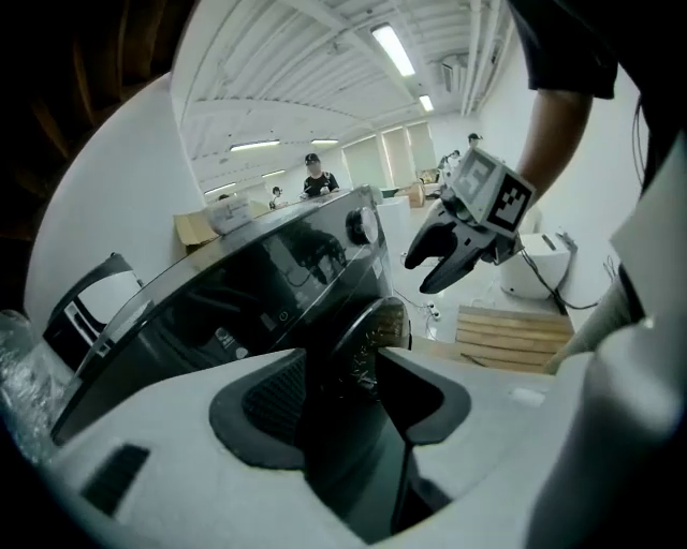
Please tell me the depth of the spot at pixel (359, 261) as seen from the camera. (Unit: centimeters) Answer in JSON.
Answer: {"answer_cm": 27.6}
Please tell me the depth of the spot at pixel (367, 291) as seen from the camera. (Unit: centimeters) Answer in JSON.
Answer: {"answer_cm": 30.1}
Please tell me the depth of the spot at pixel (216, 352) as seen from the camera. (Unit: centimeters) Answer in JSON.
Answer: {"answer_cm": 10.5}
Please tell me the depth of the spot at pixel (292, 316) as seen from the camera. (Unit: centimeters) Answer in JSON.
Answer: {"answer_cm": 16.6}
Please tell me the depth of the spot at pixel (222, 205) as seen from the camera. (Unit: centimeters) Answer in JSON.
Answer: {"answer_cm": 40.8}
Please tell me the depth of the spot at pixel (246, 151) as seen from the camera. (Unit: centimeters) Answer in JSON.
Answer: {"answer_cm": 326.2}
